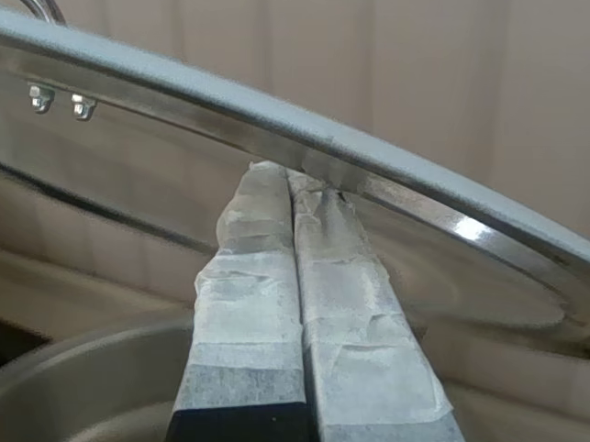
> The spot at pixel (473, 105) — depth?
~37.3 cm
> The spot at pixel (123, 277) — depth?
~60.0 cm
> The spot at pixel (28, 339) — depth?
~55.8 cm
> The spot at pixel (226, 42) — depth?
~42.9 cm
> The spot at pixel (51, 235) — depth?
~62.4 cm
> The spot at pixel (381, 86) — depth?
~39.3 cm
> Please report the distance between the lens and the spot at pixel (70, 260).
~63.0 cm
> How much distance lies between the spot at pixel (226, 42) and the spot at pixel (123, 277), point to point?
~28.6 cm
